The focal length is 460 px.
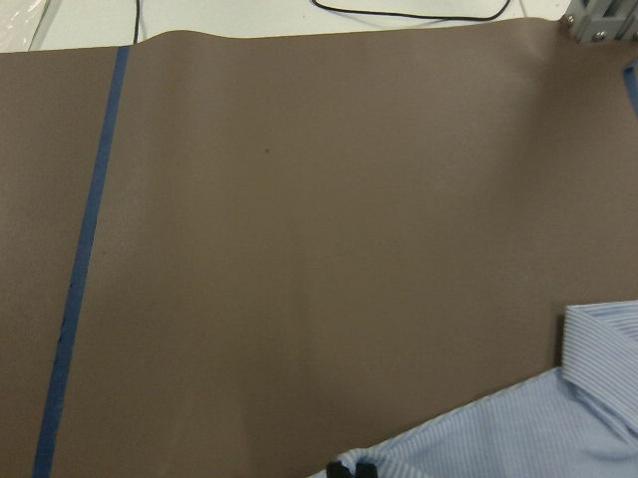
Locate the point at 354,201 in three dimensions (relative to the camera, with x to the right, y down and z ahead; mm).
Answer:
(22, -25, 294)

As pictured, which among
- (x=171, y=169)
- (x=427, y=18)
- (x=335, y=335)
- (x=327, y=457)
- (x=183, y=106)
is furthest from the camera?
(x=427, y=18)

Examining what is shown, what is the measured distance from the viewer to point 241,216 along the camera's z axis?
292 millimetres

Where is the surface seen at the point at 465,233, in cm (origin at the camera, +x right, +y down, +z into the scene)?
(8.8, -0.5, 28.1)

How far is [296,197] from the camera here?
29.6 centimetres

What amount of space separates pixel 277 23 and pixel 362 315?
396 millimetres

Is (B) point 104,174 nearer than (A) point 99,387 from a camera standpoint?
No

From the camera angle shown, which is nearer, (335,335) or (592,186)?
(335,335)

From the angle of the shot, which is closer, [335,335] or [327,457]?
[327,457]

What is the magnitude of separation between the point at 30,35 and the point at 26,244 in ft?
1.18

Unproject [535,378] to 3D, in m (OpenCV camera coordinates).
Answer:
(0.113, 0.072, 0.242)

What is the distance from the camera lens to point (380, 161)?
1.005ft

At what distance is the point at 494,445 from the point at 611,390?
68 millimetres

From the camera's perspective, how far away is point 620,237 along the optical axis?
10.87 inches

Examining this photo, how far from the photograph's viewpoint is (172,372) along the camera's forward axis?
0.821 feet

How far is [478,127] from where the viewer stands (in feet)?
1.03

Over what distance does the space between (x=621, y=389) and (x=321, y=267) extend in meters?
0.17

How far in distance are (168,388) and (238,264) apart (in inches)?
3.09

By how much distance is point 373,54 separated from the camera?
350 mm

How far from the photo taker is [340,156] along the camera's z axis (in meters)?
0.31

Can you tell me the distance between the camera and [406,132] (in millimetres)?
316

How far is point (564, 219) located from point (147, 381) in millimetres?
260

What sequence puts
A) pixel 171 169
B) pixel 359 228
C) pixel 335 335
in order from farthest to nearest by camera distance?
1. pixel 171 169
2. pixel 359 228
3. pixel 335 335
